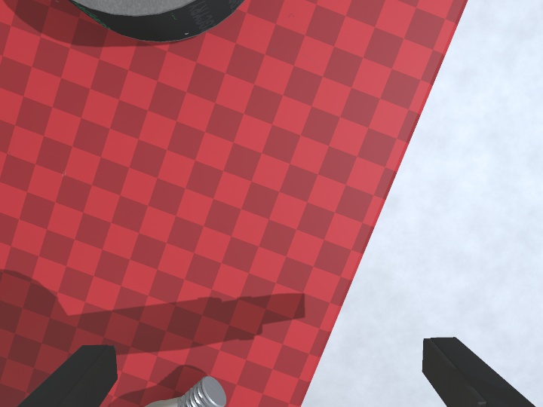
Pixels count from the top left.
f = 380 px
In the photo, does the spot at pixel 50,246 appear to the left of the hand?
Yes
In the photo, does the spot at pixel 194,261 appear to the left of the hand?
Yes
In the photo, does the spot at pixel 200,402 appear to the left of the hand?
Yes
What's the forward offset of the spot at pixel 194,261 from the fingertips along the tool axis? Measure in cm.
5.2 centimetres
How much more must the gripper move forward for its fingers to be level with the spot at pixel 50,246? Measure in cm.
5.3 centimetres
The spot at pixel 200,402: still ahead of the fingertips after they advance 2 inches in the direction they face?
No
